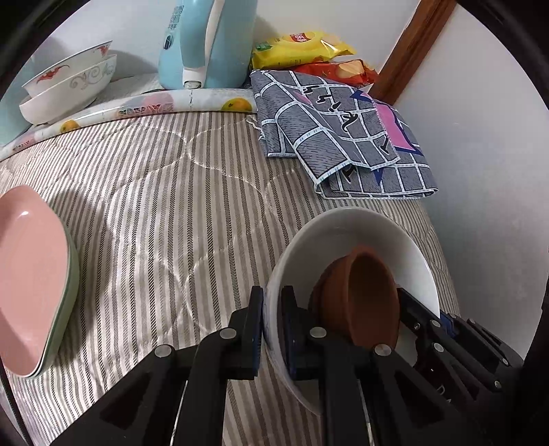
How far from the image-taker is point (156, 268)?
0.14m

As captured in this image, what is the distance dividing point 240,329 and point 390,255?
0.378ft

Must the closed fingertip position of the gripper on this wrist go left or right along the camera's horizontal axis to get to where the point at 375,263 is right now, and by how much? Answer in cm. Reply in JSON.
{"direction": "right", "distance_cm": 6.6}

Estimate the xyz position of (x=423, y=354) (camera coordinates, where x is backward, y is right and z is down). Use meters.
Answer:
(-0.078, 0.081, 0.061)

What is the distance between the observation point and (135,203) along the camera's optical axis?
0.509 ft

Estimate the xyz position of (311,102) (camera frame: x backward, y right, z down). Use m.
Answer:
(-0.214, 0.049, -0.165)

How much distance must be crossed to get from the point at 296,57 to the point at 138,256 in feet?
1.16

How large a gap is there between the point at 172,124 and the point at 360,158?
229 millimetres

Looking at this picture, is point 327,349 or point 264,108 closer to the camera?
point 327,349

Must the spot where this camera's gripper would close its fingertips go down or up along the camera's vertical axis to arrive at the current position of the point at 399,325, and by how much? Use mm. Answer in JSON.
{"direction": "down", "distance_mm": 29}

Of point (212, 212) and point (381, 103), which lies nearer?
point (212, 212)

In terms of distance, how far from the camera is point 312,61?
0.25 m

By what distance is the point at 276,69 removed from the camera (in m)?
0.27

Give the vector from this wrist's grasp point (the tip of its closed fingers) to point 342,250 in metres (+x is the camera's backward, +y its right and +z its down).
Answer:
(-0.003, 0.047, -0.027)

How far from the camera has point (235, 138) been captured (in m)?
0.22

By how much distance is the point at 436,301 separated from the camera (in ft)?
0.35

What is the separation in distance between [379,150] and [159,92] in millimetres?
300

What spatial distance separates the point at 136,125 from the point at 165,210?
0.14 metres

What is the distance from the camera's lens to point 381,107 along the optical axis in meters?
0.25

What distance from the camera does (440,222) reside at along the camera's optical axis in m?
0.35

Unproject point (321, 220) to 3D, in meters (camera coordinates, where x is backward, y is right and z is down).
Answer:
(-0.108, 0.026, -0.010)

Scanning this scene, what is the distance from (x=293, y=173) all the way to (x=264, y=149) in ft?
0.14

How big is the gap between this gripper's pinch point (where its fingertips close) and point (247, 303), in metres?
0.03

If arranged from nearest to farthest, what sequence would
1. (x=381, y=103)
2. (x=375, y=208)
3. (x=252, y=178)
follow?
(x=252, y=178)
(x=375, y=208)
(x=381, y=103)

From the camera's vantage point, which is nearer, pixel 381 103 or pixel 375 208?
pixel 375 208

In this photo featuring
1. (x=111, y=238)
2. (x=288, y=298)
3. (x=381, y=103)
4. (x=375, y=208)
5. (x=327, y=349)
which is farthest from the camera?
(x=381, y=103)

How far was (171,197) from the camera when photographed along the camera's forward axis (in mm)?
167
